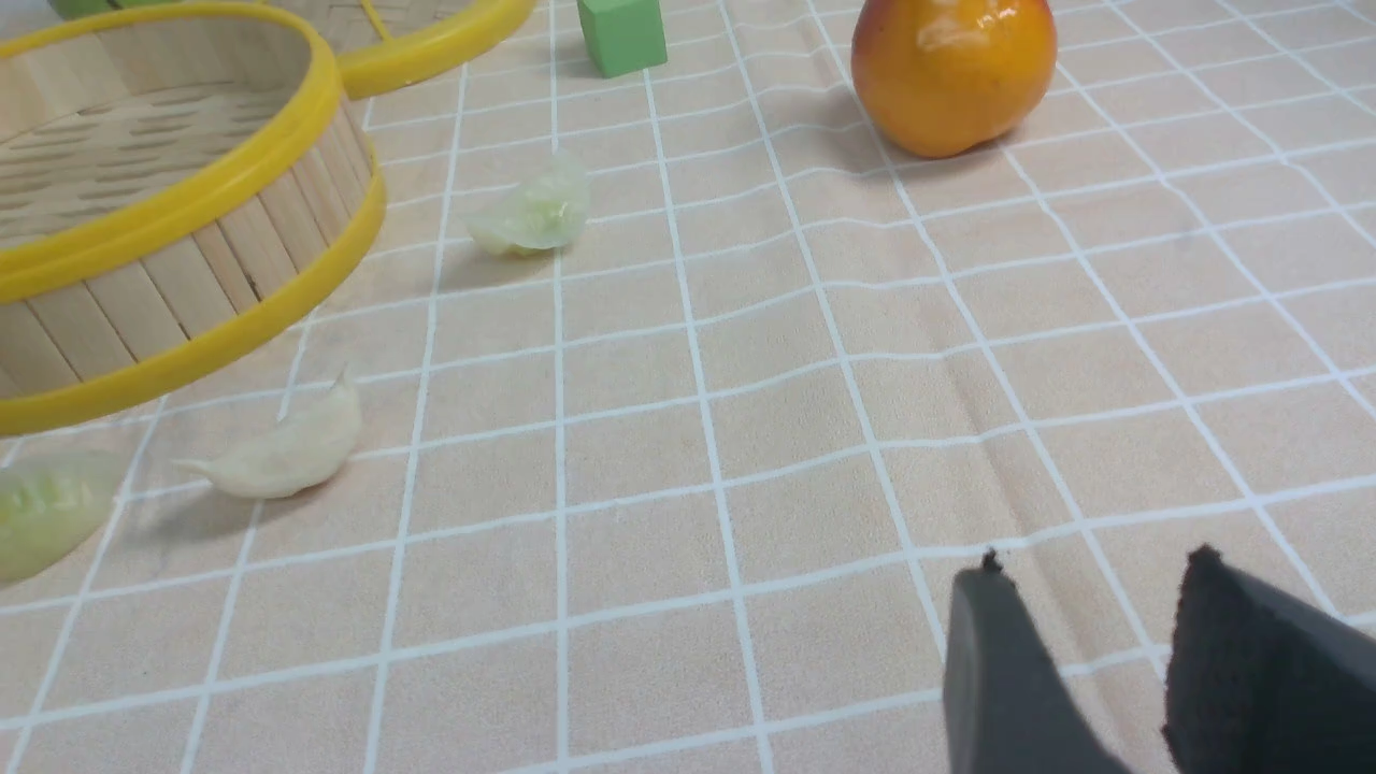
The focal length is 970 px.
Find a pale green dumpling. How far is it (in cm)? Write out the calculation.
Position in the image: (532, 221)
Edges: (517, 187), (560, 246)
Size in pixels = √((560 − 517)² + (246 − 187)²) = 73 px
Real size ≈ 3.1 cm
Distance from the camera = focal length × real size / size in pixels = 970 × 3.1 / 73 = 41.2 cm
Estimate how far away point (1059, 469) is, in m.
0.279
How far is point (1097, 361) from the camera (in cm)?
30.9
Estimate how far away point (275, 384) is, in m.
0.354
